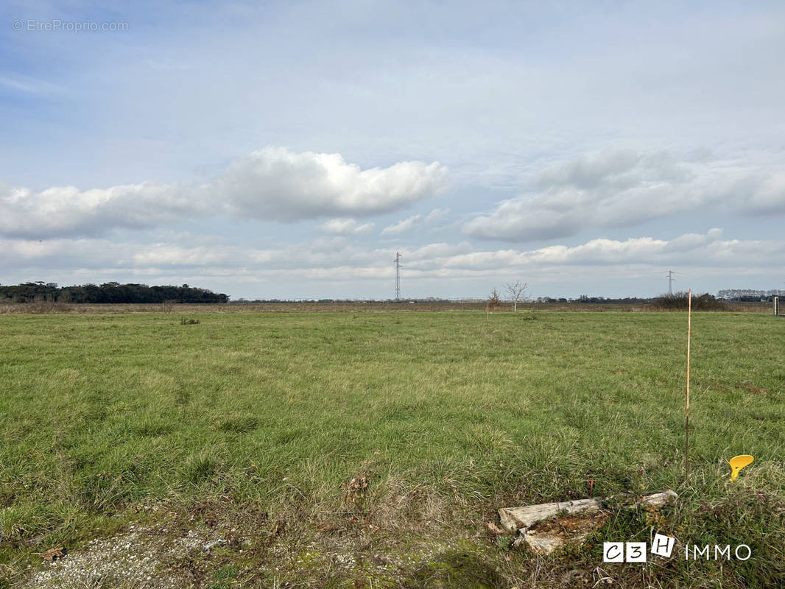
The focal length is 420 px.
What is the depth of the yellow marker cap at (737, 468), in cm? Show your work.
Edges: (752, 456), (730, 480)
Actual size ≈ 32.4 cm
Size in the image = √((752 − 730)² + (480 − 456)²) = 33 px
Depth = focal length × actual size ÷ size in the image = 420 × 32.4 ÷ 33 = 412.4 cm
